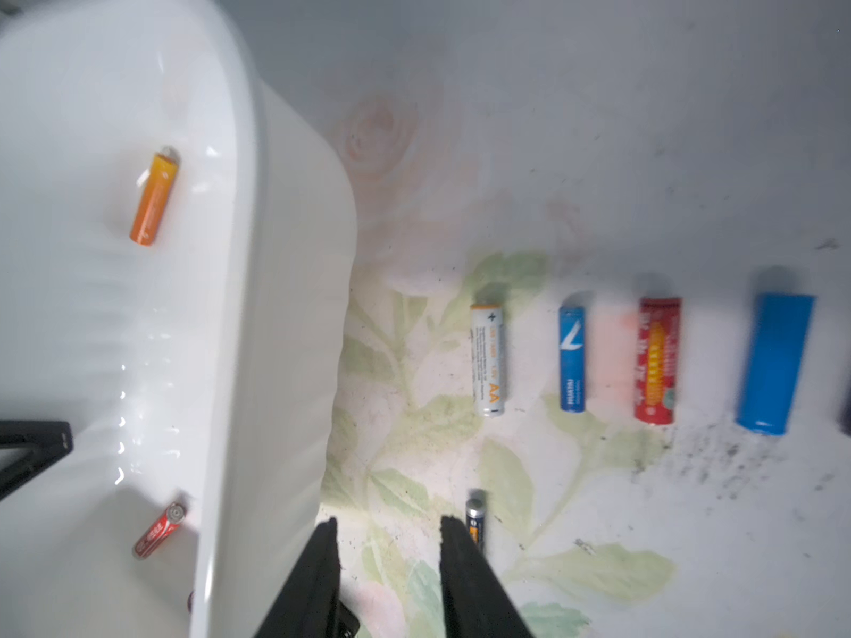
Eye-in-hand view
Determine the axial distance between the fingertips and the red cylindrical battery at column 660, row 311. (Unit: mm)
65 mm
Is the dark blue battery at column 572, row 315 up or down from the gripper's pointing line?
up
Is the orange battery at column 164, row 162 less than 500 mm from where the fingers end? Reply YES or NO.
YES
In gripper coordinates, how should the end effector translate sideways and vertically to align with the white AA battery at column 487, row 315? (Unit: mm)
46 mm to the right / 23 mm up
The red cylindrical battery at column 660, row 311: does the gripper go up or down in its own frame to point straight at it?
up
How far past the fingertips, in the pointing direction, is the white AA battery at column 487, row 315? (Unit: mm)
78 mm
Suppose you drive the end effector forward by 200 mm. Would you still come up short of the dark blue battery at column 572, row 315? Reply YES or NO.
NO
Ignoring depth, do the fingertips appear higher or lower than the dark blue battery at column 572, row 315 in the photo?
lower
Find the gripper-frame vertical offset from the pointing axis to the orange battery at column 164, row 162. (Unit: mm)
76 mm up
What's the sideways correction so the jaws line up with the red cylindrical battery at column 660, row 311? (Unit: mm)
108 mm to the right
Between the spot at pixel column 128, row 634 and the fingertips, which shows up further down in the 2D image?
the spot at pixel column 128, row 634
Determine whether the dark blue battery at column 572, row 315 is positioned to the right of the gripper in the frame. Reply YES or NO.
YES
